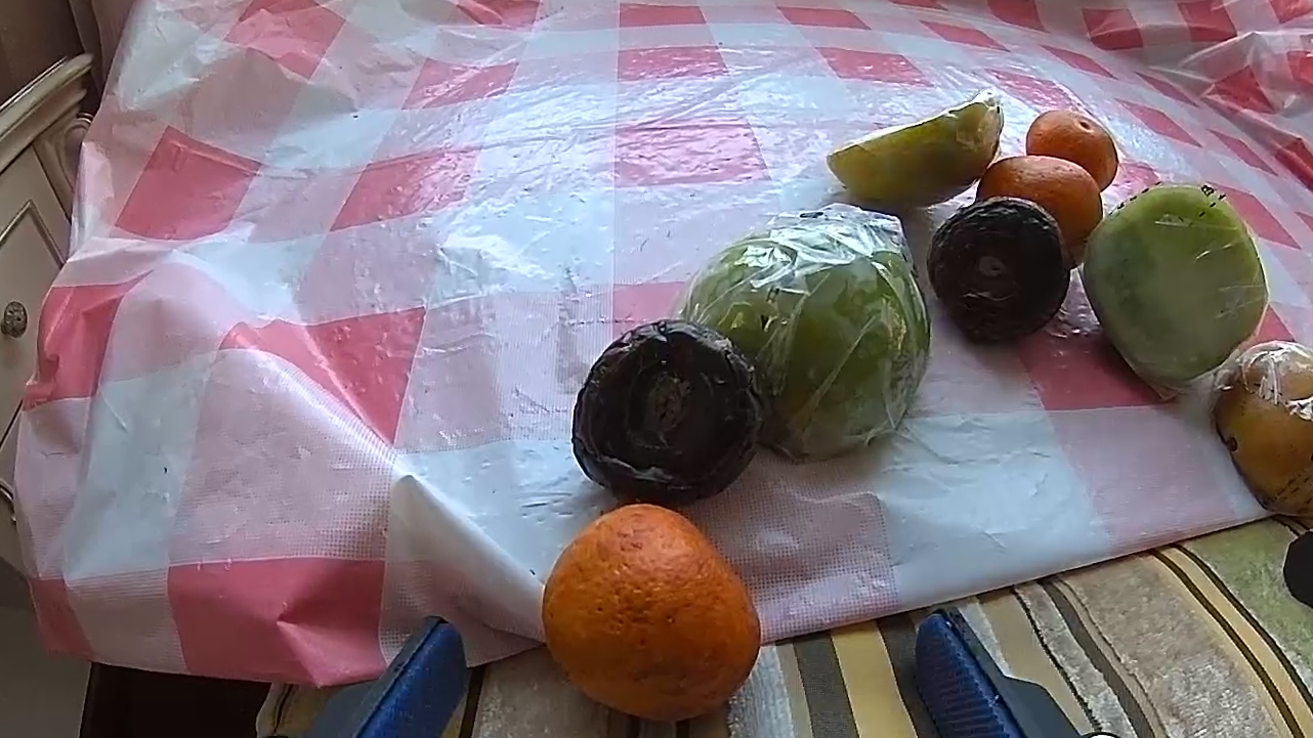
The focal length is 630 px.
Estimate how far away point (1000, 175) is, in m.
0.168
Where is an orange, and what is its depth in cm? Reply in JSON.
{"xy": [648, 620], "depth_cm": 9.1}
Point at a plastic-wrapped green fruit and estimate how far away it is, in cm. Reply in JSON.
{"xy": [1173, 265], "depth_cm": 13.7}
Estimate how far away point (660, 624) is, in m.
0.091
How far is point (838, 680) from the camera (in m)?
0.109
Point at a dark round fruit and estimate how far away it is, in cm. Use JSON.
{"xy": [666, 418], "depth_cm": 12.2}
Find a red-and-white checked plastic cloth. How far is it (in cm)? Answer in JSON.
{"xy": [427, 126], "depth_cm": 25.3}
